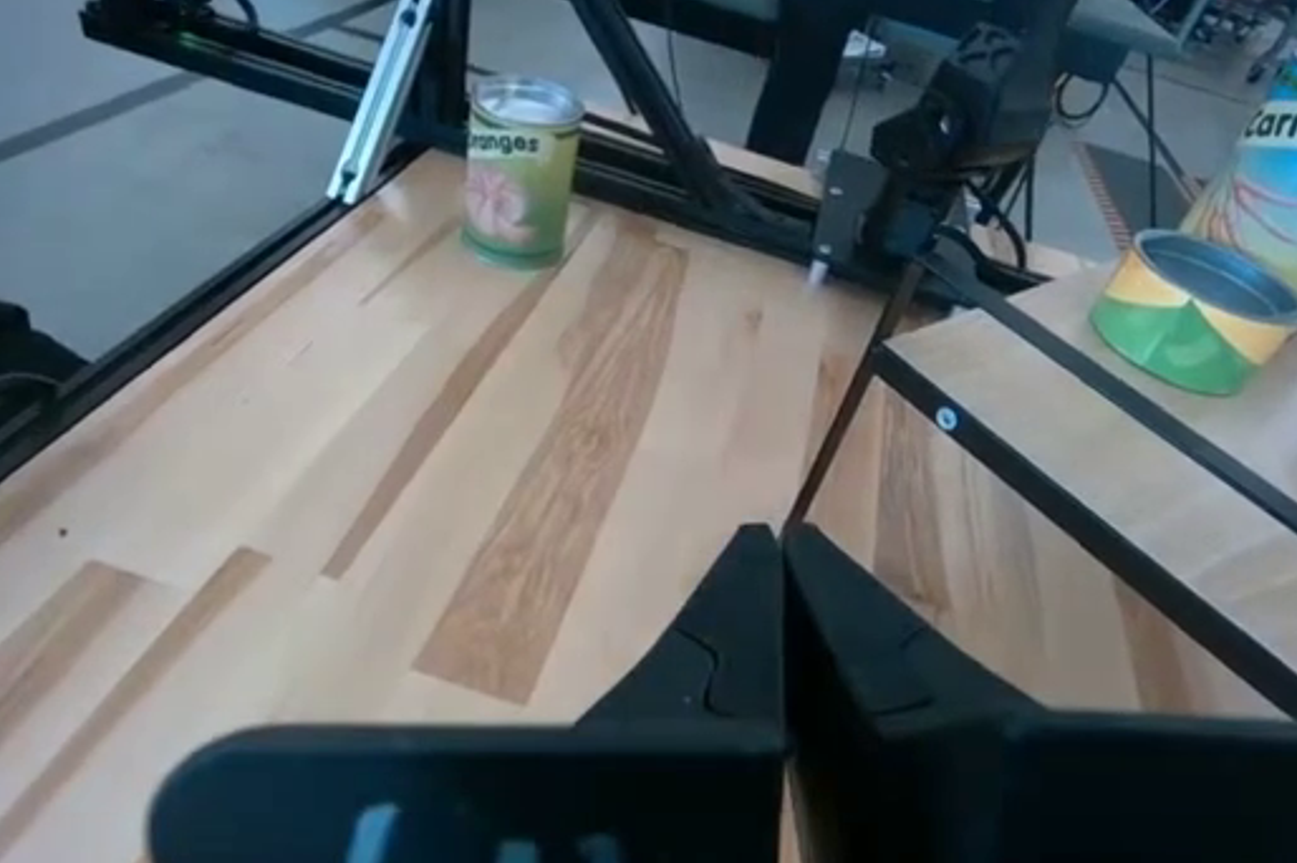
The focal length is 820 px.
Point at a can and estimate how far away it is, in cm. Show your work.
Pixel: (528, 112)
Endpoints: (502, 264), (532, 79)
Size in pixels = √((532 − 502)² + (264 − 79)²) = 187 px
Real size ≈ 11.2 cm
Depth = focal length × real size / size in pixels = 820 × 11.2 / 187 = 49.1 cm
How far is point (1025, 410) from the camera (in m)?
0.268
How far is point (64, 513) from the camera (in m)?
0.326
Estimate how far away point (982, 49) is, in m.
0.504
